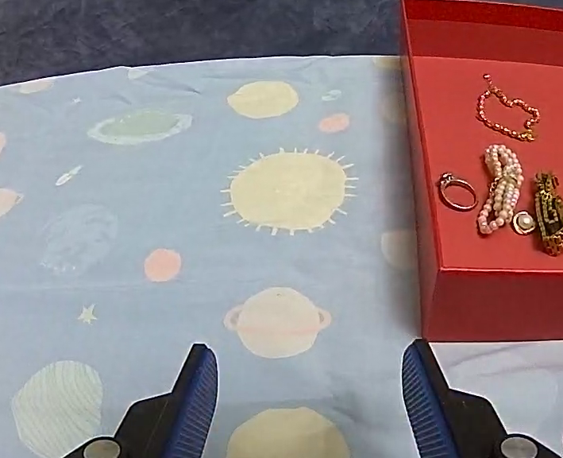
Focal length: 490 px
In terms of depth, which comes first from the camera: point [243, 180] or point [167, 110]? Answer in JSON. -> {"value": "point [243, 180]"}
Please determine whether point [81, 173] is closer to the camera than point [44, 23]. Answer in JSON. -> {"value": true}
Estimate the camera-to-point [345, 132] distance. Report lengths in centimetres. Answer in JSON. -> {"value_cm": 29.2}
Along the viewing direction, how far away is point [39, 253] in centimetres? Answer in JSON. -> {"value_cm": 25.2}
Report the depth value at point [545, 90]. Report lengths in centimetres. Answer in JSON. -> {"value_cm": 30.6}
